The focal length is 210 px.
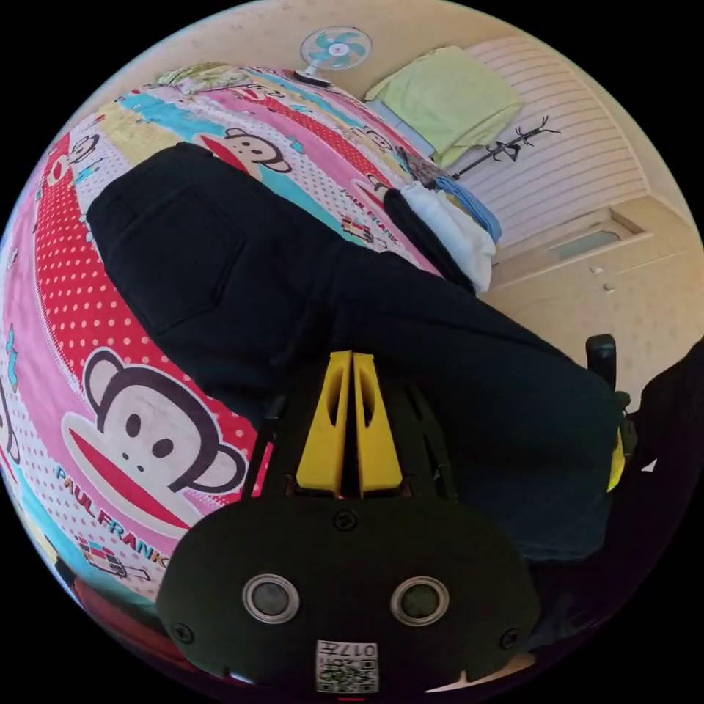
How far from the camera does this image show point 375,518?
46mm

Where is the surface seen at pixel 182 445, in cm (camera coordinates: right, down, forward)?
(-15.4, 7.6, 13.7)

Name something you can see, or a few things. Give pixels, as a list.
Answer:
- bright cartoon-monkey bedsheet [132, 433]
- teal fan [336, 48]
- light green cloth [447, 95]

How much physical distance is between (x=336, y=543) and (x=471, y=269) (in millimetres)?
559

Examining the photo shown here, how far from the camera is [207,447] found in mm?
150

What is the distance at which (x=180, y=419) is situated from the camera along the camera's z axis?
0.141 metres

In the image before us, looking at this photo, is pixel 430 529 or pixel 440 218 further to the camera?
pixel 440 218

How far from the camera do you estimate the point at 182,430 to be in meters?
0.140

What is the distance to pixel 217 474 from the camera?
0.488 feet

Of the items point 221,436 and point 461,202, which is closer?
point 221,436

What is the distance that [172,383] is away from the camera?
141 millimetres

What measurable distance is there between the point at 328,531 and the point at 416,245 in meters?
0.502

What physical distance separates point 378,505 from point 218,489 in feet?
0.597

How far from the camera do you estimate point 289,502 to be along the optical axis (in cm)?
4.9

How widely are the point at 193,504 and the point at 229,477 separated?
4.9 centimetres

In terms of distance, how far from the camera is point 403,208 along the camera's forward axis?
370mm

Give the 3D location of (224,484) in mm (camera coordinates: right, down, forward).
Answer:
(-121, 115, 150)

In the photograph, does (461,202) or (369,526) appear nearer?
(369,526)
